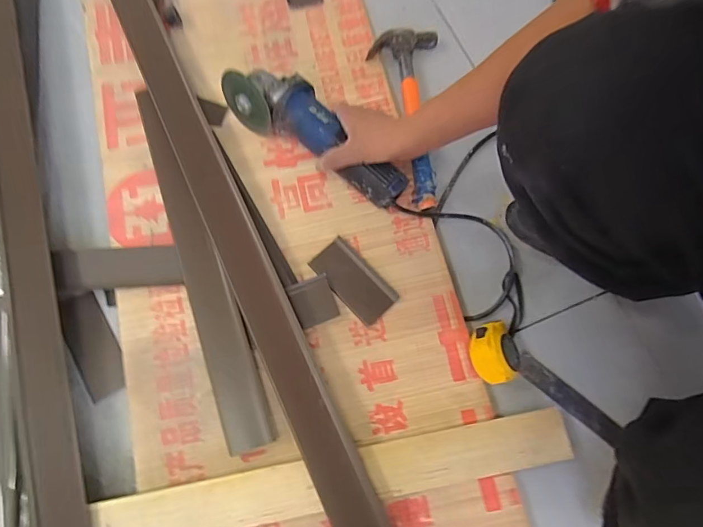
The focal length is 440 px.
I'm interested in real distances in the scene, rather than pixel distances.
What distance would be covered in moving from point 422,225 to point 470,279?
0.322ft

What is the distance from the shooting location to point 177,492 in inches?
19.68

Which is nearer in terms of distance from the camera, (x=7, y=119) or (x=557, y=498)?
(x=557, y=498)

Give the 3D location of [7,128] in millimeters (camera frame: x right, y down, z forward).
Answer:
(-541, -213, 640)

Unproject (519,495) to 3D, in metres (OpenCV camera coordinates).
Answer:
(0.193, 0.270, 0.546)

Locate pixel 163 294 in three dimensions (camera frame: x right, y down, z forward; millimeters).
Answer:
(-253, 42, 573)

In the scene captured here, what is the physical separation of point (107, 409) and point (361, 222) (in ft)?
1.37

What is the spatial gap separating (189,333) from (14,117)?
470 millimetres

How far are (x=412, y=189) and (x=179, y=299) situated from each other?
0.36 meters

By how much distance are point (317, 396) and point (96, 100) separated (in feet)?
1.80

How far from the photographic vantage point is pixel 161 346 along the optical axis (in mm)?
554

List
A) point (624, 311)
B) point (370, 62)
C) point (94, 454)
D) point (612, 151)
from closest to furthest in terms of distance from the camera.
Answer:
1. point (612, 151)
2. point (94, 454)
3. point (624, 311)
4. point (370, 62)

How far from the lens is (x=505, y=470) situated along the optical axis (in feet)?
1.77

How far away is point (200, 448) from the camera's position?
20.83 inches

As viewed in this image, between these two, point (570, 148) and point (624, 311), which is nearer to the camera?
point (570, 148)

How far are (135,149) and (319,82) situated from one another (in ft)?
0.98

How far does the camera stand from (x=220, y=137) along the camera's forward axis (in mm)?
650

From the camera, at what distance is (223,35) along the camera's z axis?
707 millimetres

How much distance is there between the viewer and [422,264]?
0.61 m

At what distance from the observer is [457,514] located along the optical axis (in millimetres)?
537

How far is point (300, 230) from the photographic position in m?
0.62

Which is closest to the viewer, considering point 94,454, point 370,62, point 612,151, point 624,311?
point 612,151
